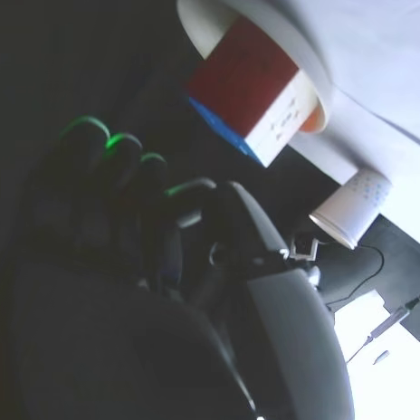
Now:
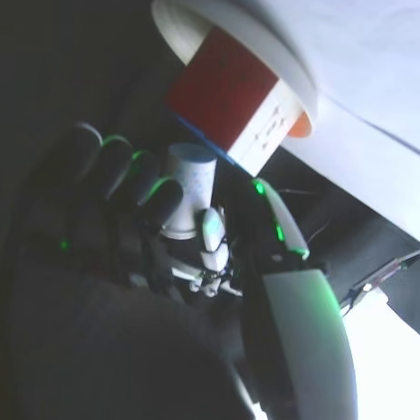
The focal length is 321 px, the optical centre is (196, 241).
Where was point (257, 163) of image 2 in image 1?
[270, 154]
